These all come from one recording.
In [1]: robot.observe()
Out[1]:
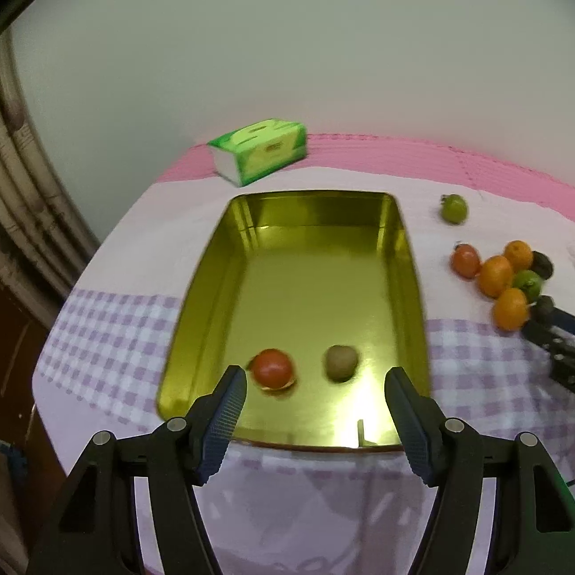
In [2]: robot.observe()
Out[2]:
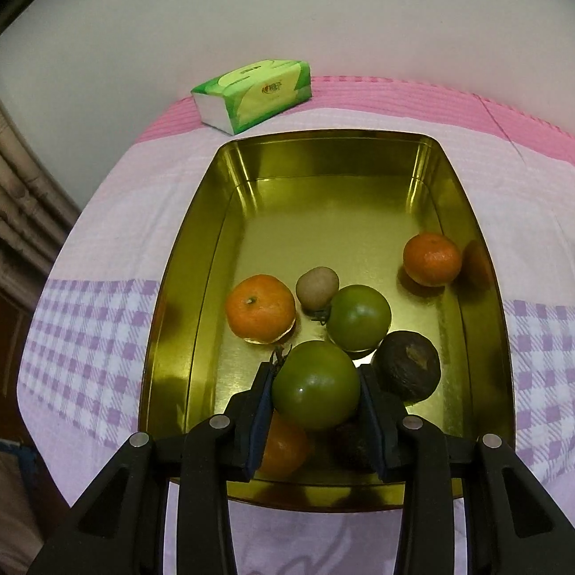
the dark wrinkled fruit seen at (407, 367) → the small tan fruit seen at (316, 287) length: 6.5 centimetres
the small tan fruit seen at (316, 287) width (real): 2.5 centimetres
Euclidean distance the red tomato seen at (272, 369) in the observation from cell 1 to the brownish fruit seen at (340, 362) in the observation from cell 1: 4.8 centimetres
